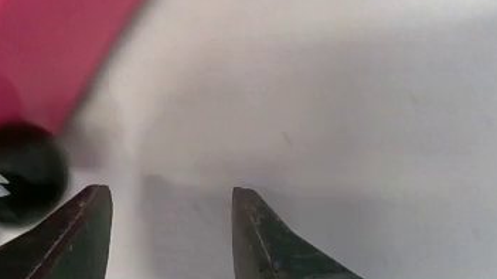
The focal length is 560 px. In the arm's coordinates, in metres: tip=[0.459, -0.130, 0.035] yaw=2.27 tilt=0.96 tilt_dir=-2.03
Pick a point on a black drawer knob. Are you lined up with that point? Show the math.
Black drawer knob: pixel (13, 176)
Going straight down, the gripper lands at: (193, 193)
Error right in the picture ≈ -0.028 m
Error up in the picture ≈ 0.007 m
Picture right, in the arm's axes = (cos(yaw), sin(yaw)) = (cos(2.27), sin(2.27)) = (-0.644, 0.765)
Picture up, in the arm's axes = (-sin(yaw), cos(yaw)) = (-0.765, -0.644)
Move = error right × picture right + error up × picture up = -0.028 × (-0.644, 0.765) + 0.007 × (-0.765, -0.644) = (0.013, -0.026) m
New position = tip + move = (0.459, -0.130) + (0.013, -0.026) = (0.472, -0.156) m
Length of the move = √(0.013² + (-0.026)²) = 0.029 m
Lined up (within 0.02 m)? 0.029 ≥ 0.02, so no
